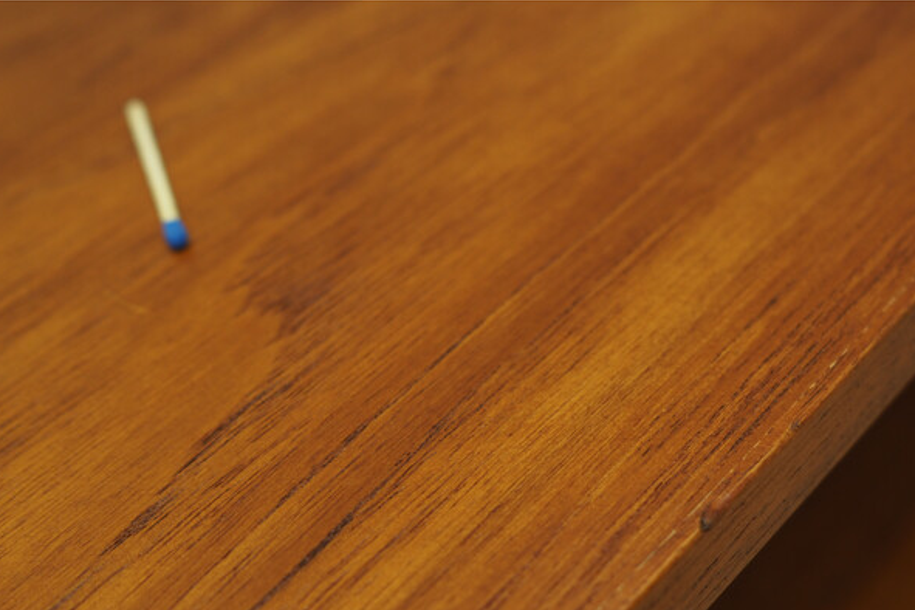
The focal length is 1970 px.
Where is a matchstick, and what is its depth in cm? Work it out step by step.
Pixel: (155, 174)
Edge pixels: (130, 99), (180, 248)
Size in the image = sqrt((180 - 130)**2 + (248 - 99)**2) = 157 px
True size ~ 3.3 cm
Distance = focal length * true size / size in the image = 1970 * 3.3 / 157 = 41.4 cm
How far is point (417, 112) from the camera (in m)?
0.438
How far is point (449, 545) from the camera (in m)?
0.334
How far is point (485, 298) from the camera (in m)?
0.382
